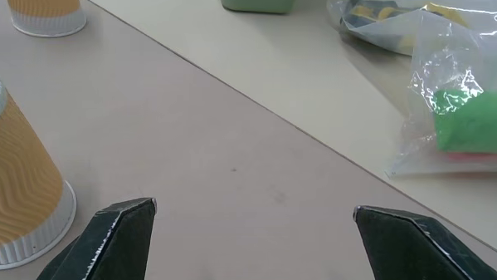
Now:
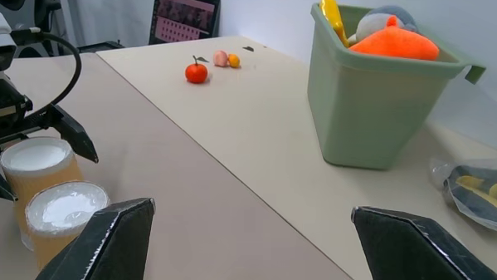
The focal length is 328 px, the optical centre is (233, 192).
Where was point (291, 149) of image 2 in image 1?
[190, 1]
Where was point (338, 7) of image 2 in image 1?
out of view
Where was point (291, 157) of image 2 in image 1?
[190, 7]
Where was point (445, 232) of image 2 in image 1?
on the gripper
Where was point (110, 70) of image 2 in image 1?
out of view
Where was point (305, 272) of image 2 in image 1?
[202, 96]
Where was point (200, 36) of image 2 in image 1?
out of view
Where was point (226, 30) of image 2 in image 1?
out of view
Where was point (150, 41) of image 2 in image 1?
out of view
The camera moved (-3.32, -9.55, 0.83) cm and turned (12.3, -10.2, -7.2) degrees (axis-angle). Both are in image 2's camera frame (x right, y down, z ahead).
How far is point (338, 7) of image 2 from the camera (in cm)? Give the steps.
In image 1: out of view, so can't triangulate
Estimated depth ~ 52.8 cm
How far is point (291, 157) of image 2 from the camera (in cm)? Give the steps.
In image 1: (190, 7)
Lens distortion: small
Corrected for the turn = (190, 7) rotated by (-12.3, 10.2, 7.2) degrees = (267, 91)
Shift in y = 91 - 157 = -66 px
Pixels from centre = 91 - 192 = -101 px
Depth = (focal length * move down - pixels from centre * move ahead) / shift = (328 * (-9.55) - (-101) * 0.83) / (-66) = (-3132.4 - (-83.83)) / (-66) = -3048.57 / (-66) = 46.2 cm
